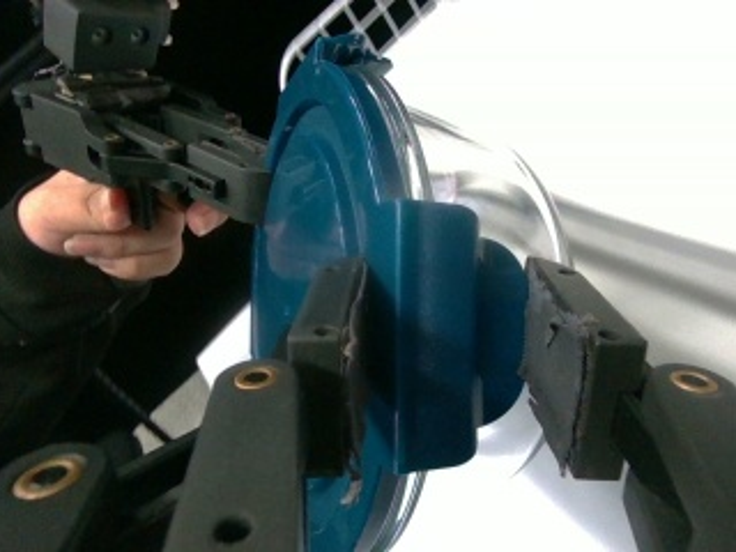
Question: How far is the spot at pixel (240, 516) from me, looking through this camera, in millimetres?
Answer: About 45 millimetres.

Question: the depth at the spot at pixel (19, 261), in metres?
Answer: About 0.286 metres.

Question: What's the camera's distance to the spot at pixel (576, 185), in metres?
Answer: About 0.449 metres.

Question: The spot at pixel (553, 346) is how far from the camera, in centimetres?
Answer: About 8.4 centimetres.

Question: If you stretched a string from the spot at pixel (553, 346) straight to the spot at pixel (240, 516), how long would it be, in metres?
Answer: About 0.059 metres.

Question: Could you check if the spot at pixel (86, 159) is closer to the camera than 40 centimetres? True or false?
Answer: True.

